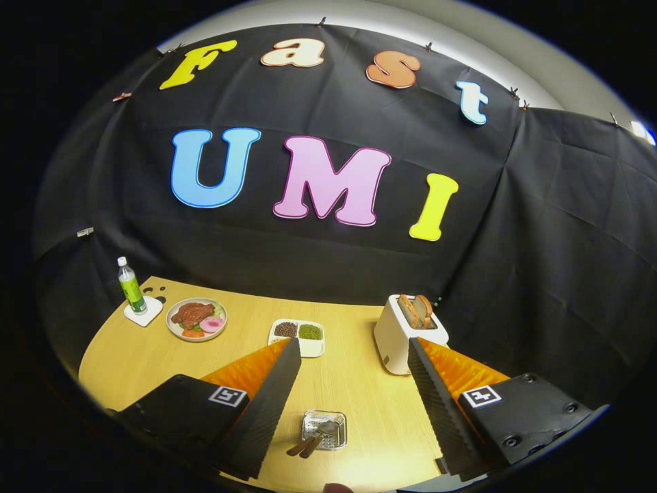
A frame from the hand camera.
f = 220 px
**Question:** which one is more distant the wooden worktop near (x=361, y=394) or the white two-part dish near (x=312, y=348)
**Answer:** The white two-part dish.

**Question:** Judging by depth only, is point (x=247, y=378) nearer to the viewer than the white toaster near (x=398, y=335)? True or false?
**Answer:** True.

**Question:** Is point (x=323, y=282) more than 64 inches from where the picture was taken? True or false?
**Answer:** False.

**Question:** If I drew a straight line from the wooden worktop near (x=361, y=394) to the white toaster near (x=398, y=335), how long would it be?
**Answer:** 7.6 inches.

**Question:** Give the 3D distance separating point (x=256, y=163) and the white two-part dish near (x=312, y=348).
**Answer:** 26.3 inches.

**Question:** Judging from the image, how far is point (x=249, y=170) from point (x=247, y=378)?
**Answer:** 28.6 inches.

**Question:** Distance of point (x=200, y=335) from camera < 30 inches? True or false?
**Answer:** True.

